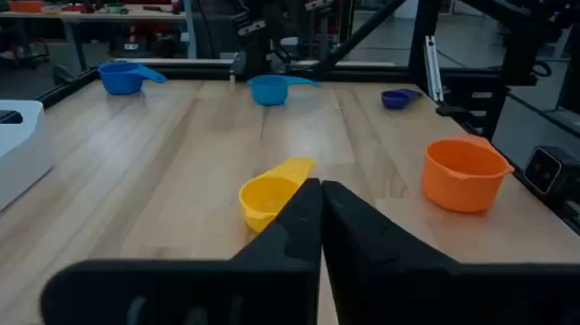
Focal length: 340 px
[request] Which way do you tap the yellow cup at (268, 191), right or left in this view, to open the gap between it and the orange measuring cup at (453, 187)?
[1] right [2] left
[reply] [2] left
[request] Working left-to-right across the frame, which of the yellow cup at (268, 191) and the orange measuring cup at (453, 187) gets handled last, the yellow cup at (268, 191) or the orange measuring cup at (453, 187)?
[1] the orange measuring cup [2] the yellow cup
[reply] [1] the orange measuring cup
